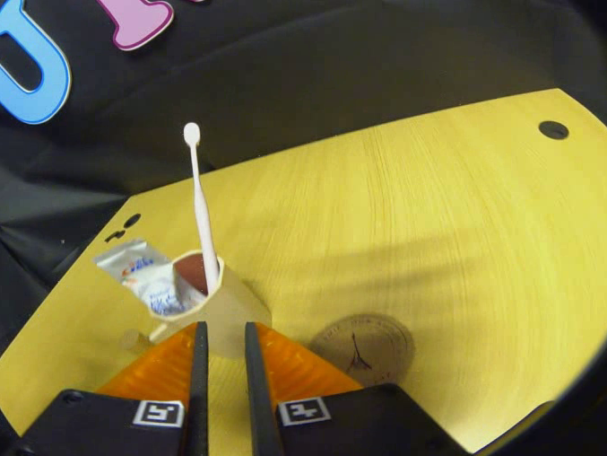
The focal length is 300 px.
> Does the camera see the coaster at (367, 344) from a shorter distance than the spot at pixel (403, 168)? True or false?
True
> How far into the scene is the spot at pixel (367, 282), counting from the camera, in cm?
26.7 centimeters
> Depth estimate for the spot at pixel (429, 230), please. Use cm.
28.0 centimeters
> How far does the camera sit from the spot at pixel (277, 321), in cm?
27.0 centimeters
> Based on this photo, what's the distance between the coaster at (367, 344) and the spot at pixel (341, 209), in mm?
191 millimeters
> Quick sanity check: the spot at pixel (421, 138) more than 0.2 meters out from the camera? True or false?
True
